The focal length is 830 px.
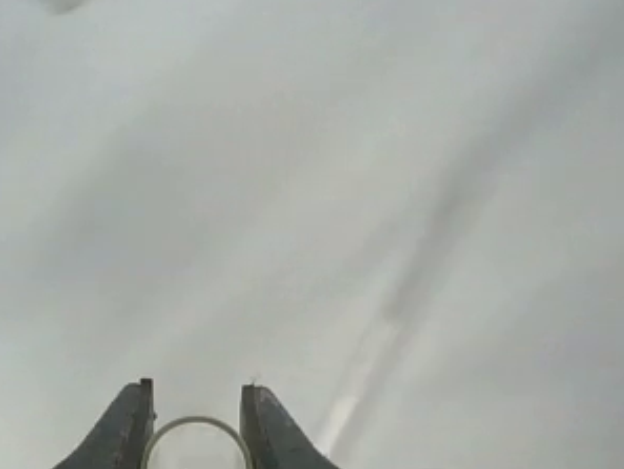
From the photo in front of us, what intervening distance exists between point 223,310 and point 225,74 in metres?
0.128

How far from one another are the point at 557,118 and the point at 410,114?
6.6 centimetres

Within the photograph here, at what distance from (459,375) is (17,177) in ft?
0.975

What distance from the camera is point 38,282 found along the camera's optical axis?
0.483 metres

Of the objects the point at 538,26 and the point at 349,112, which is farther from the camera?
the point at 349,112

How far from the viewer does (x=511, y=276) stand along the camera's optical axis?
1.227 ft

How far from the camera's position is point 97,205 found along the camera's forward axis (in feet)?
1.554

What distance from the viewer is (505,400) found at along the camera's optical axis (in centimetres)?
36.5

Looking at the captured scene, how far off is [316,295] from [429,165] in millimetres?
82

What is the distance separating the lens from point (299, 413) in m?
0.402

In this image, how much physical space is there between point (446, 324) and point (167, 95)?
0.669ft

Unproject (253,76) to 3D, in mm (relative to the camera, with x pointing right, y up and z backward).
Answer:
(-32, 83, -444)

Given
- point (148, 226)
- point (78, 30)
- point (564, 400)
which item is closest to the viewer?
point (564, 400)

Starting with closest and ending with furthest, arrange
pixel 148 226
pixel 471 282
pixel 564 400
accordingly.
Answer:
1. pixel 564 400
2. pixel 471 282
3. pixel 148 226

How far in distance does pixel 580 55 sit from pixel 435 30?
0.219 feet

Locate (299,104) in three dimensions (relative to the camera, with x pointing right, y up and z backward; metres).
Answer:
(-0.008, 0.066, -0.430)

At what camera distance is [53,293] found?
1.565ft

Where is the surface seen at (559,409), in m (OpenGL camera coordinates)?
(0.103, -0.074, -0.356)

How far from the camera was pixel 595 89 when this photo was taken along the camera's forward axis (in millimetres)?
374

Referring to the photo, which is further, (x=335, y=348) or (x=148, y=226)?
(x=148, y=226)

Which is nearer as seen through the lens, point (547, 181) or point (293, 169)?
point (547, 181)

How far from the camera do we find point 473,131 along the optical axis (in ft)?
1.285

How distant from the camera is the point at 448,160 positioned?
1.292ft
